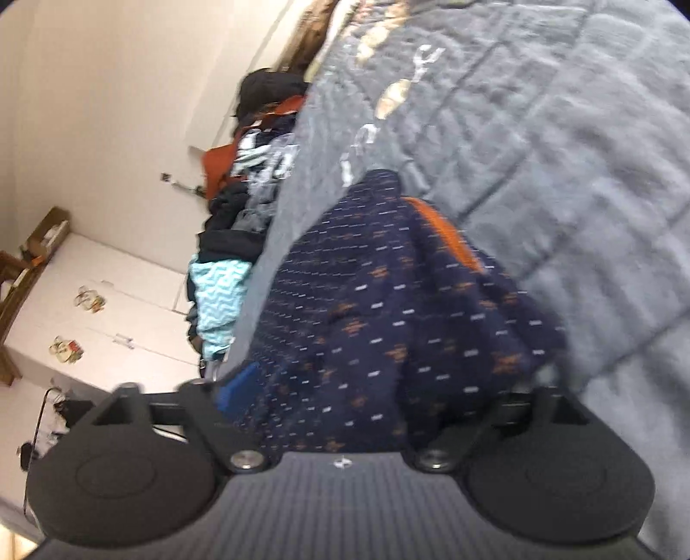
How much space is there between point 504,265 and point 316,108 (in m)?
0.773

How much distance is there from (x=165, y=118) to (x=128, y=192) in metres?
0.617

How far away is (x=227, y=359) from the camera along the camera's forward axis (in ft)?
1.846

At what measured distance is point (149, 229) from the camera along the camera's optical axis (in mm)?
1975

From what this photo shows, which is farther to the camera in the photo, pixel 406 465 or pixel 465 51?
pixel 465 51

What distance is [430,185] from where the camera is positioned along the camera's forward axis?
0.205m

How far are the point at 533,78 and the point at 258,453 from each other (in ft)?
0.728

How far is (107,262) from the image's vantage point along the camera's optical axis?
6.331 ft

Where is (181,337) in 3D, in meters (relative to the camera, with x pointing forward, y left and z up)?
(1.943, 1.072, -0.324)

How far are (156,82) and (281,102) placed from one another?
922 mm

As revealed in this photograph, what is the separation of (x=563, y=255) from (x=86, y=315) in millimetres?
2331

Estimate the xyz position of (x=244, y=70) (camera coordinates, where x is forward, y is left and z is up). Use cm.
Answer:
(126.9, 48.6, 108.6)

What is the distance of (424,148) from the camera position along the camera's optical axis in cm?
22.4

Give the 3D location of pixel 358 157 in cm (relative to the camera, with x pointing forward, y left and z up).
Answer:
(34.1, -1.8, 15.0)

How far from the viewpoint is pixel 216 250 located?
0.573 meters

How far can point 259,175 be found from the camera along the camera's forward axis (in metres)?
0.837

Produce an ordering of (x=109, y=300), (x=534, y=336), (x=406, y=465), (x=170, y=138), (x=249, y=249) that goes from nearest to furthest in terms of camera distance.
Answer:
1. (x=406, y=465)
2. (x=534, y=336)
3. (x=249, y=249)
4. (x=170, y=138)
5. (x=109, y=300)

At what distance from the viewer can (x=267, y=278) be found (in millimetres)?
506

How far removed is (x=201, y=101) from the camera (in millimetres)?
1361

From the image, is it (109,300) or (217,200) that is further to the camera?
(109,300)

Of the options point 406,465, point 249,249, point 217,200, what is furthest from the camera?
point 217,200

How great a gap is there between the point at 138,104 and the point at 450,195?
1971 millimetres
